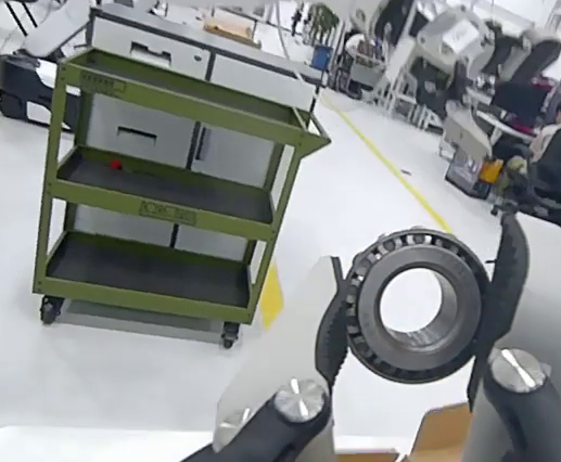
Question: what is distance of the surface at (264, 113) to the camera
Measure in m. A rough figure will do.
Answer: 1.6

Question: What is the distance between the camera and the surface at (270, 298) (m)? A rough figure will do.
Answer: 2.0

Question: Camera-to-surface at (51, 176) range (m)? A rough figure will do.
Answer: 1.5

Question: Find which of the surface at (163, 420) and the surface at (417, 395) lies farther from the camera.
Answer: surface at (417, 395)

